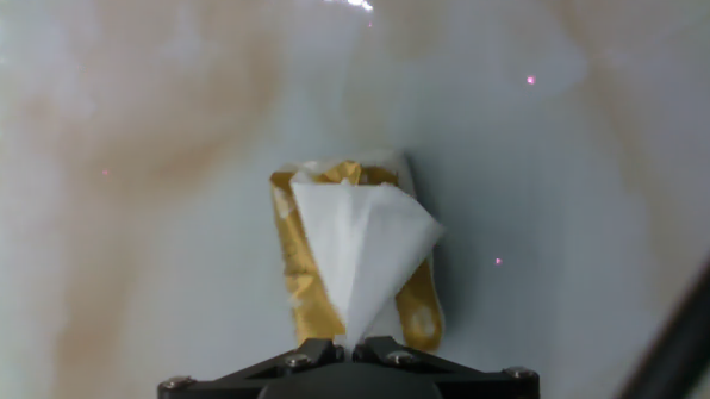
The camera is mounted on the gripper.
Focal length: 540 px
**What's the as-the-crow-flies distance from the surface at [91, 234] to the surface at [297, 26]?
1. 36.9cm
2. 19.8cm**
2

**From the camera, how far is the surface at [222, 210]?
1. 17.3cm
2. 36.7cm
3. 77.8cm
4. 164.8cm**
2

**How much distance separates the camera from the surface at [91, 234]?
1. 6.2cm
2. 11.2cm
3. 36.7cm
4. 20.3cm**
3

**distance camera the surface at [297, 26]
1. 36.9cm
2. 24.0cm
3. 15.7cm**
1

**Depth to the surface at [571, 200], please.
1. 23.8cm
2. 36.5cm
3. 55.9cm
4. 15.5cm**
2

**The surface at [567, 85] — depth?
1. 16.8cm
2. 174.4cm
3. 36.6cm
4. 79.9cm**
3

**Q: distance between the surface at [262, 261] and the surface at [175, 342]?
1. 7.9cm
2. 5.2cm**
1

